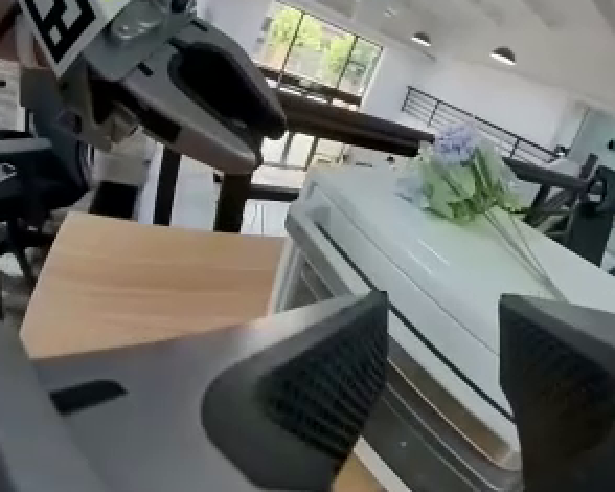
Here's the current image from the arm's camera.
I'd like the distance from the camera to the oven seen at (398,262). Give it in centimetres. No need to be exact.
27cm
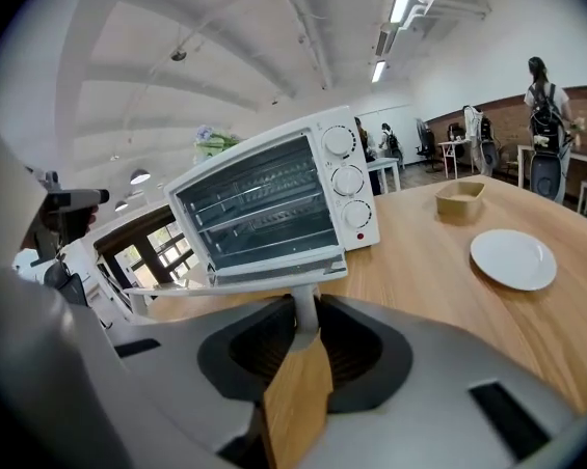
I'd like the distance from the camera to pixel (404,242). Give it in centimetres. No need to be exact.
28cm
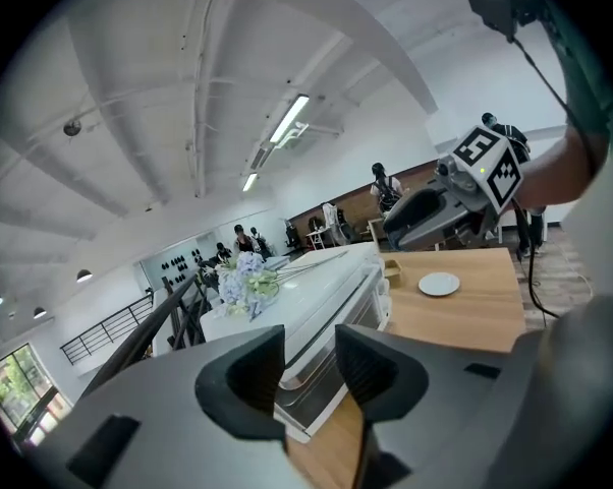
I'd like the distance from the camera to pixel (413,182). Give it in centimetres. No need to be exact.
267cm
